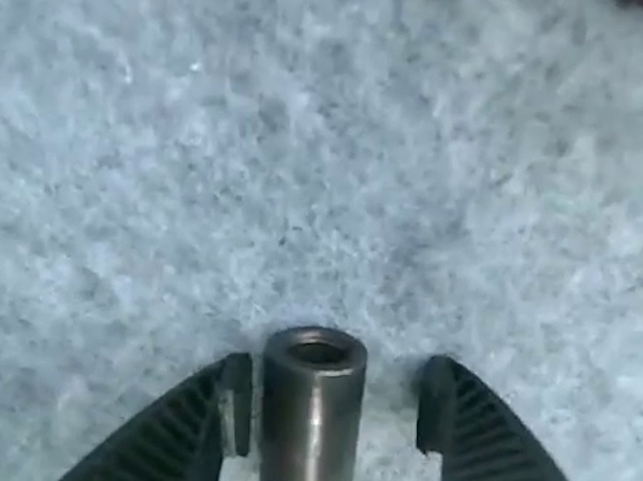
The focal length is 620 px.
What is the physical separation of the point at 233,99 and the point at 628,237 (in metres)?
0.071

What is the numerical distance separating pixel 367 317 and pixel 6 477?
74mm

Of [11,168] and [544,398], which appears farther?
[544,398]

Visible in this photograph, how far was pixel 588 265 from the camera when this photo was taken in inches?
4.39

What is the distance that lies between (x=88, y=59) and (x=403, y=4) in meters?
0.048

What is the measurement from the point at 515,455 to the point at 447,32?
2.55 inches

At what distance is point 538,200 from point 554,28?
0.027 metres

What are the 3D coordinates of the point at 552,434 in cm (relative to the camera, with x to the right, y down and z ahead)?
(4.5, 3.8, 12.3)

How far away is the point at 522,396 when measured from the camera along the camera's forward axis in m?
0.119

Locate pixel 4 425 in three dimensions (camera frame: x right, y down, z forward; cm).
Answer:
(-5.7, 3.3, 11.3)

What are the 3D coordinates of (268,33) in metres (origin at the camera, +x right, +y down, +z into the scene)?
(-0.008, -0.031, 0.096)

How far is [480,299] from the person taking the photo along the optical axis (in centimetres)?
11.2

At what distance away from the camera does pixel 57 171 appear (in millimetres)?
100

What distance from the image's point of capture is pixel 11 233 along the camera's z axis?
102 mm

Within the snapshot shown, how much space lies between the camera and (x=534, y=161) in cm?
10.5

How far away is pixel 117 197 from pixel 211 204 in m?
0.015

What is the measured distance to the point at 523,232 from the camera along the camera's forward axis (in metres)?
0.109

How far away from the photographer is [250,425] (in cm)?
11.0

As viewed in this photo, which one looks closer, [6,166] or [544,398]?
[6,166]

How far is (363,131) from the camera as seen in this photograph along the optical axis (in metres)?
0.101

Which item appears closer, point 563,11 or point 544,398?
point 563,11
